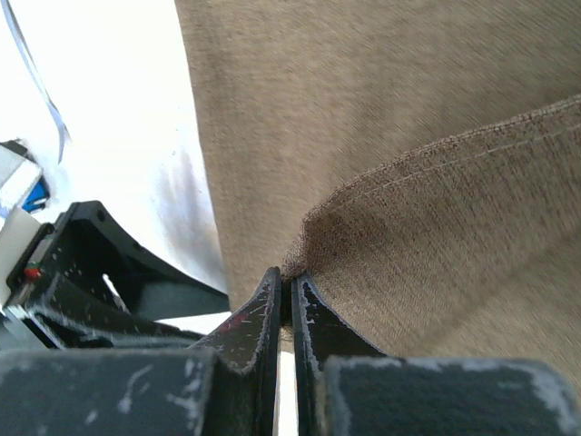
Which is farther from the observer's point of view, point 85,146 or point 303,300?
point 85,146

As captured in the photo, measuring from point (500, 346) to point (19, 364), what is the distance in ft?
0.539

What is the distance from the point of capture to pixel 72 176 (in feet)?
1.435

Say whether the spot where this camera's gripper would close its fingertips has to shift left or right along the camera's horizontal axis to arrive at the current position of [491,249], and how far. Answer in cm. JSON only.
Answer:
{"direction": "right", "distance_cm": 7.1}

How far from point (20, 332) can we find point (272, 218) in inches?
5.69

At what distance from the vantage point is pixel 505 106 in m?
0.125

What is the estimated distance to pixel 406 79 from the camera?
14.4cm

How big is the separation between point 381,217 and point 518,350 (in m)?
0.075

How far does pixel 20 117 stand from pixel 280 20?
454mm

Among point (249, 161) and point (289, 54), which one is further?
point (249, 161)

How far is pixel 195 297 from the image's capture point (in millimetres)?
280

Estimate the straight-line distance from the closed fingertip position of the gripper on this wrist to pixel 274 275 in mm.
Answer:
19

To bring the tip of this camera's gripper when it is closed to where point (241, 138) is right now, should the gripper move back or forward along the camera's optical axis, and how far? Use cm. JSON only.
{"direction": "forward", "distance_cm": 5.8}

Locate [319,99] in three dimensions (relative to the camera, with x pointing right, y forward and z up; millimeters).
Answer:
(13, 172, 52)

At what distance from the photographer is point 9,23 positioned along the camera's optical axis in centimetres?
38.6

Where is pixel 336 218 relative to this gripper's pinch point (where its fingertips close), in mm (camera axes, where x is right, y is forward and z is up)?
(18, 0, 21)

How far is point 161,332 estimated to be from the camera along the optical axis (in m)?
0.235

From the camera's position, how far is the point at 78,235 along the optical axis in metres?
0.240

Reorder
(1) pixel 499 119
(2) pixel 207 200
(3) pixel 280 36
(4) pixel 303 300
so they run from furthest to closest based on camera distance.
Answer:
(2) pixel 207 200
(3) pixel 280 36
(1) pixel 499 119
(4) pixel 303 300

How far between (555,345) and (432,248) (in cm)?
5.6

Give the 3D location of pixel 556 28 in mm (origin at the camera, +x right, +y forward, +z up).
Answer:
(76, 109, 54)

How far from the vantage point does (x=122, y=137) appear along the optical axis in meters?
0.319

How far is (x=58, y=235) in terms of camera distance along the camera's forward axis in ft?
0.741

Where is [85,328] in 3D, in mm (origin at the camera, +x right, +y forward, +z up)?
(-106, 204, -57)

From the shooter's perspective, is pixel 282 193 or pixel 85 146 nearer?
pixel 282 193

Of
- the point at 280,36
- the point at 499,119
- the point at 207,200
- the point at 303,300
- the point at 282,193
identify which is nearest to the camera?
the point at 303,300

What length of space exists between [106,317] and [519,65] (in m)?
0.222
